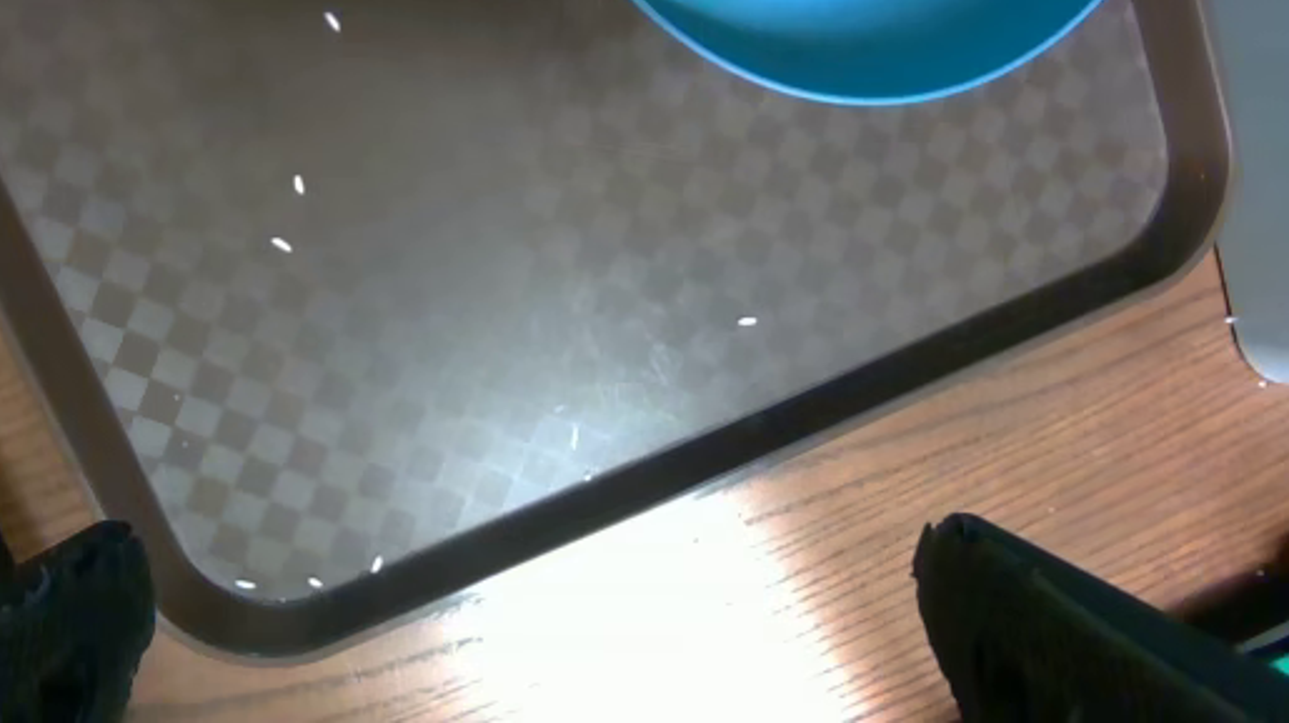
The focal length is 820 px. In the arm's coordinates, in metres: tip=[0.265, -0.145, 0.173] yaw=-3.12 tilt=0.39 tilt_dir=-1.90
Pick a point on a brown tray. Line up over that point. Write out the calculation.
Brown tray: at (399, 371)
Where the gripper would land: (450, 327)
Error right in the picture: about -0.017 m
Error up in the picture: about -0.015 m
Picture right, in the arm's axes = (cos(yaw), sin(yaw)) = (cos(-3.12), sin(-3.12)) = (-1.000, -0.022)
Picture up, in the arm's axes = (-sin(yaw), cos(yaw)) = (0.022, -1.000)
Move = error right * picture right + error up * picture up = -0.017 * (-1.000, -0.022) + (-0.015) * (0.022, -1.000) = (0.017, 0.015) m
Goal = tip + move = (0.265, -0.145) + (0.017, 0.015) = (0.282, -0.130) m
Length of the move = sqrt(0.017^2 + 0.015^2) = 0.023 m
Lined up before the move (within 0.02 m)? 0.023 >= 0.02, so no
